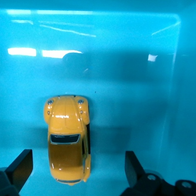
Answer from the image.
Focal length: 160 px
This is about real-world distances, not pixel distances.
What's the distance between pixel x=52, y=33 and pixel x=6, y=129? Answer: 5 inches
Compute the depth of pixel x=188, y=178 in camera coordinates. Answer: 7 inches
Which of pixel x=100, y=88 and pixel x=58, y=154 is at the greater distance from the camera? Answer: pixel x=100, y=88
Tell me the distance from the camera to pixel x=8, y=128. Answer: 7 inches
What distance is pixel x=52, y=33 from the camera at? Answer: 7 inches
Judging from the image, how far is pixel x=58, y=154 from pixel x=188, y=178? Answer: 6 inches
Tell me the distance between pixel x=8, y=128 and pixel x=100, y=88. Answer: 5 inches
